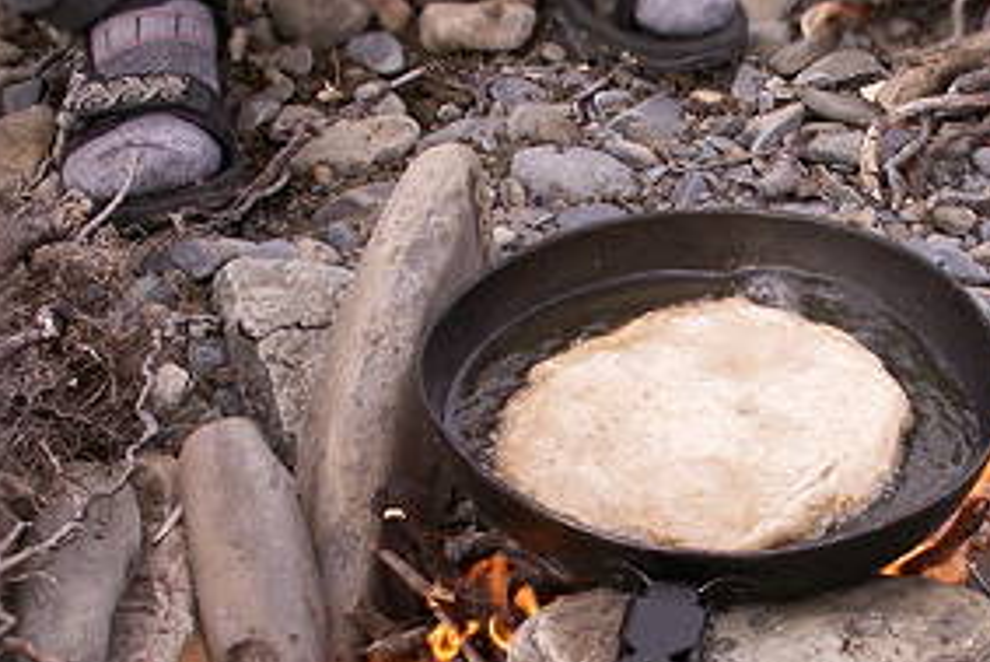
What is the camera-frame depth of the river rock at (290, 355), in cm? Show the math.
Edge pixels: (344, 267), (283, 456)
Real size across the line of sight ≈ 11.4 cm
Size in pixels = √((344 − 283)² + (456 − 267)²) = 199 px
Focal length ≈ 1580 px
Depth = focal length × real size / size in pixels = 1580 × 11.4 / 199 = 90.5 cm
